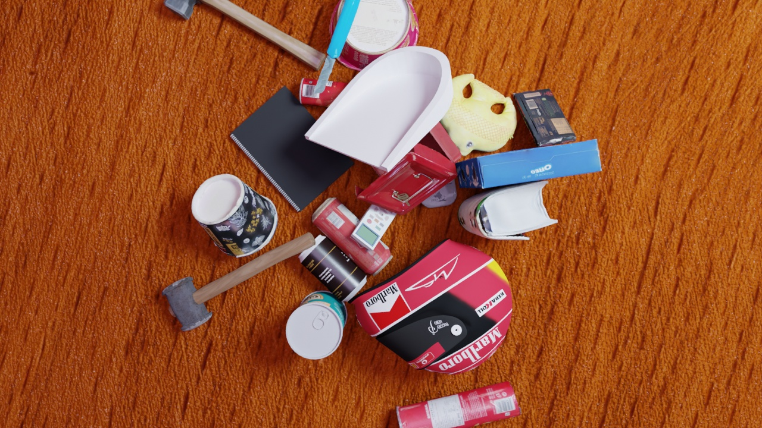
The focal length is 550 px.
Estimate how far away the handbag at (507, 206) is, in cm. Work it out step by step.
Edge pixels: (460, 224), (545, 207)
Real span: about 15.8 cm
Span in pixels = sqrt((545 - 460)^2 + (224 - 207)^2) = 87 px
Distance = focal length * real span / span in pixels = 550 * 15.8 / 87 = 99.9 cm
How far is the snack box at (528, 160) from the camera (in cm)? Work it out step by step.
Edge pixels: (457, 176), (599, 155)
Real span: about 25.6 cm
Span in pixels = sqrt((599 - 457)^2 + (176 - 155)^2) = 144 px
Distance = focal length * real span / span in pixels = 550 * 25.6 / 144 = 97.8 cm
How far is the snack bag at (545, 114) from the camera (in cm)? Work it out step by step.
Edge pixels: (531, 91), (557, 144)
Real span: about 11.3 cm
Span in pixels = sqrt((557 - 531)^2 + (144 - 91)^2) = 59 px
Distance = focal length * real span / span in pixels = 550 * 11.3 / 59 = 105.3 cm
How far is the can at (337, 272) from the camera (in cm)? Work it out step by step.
Edge pixels: (310, 246), (357, 292)
Real span: about 12.8 cm
Span in pixels = sqrt((357 - 310)^2 + (292 - 246)^2) = 66 px
Distance = focal length * real span / span in pixels = 550 * 12.8 / 66 = 106.7 cm
